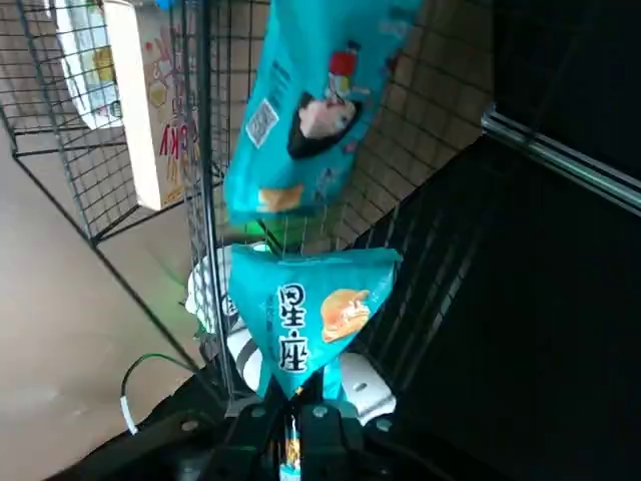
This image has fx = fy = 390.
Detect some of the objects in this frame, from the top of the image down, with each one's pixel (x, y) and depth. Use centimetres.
1. white plastic package: [86, 63], 36.3 cm
2. black wire basket: [468, 73], 75.5 cm
3. white cardboard box: [157, 134], 29.9 cm

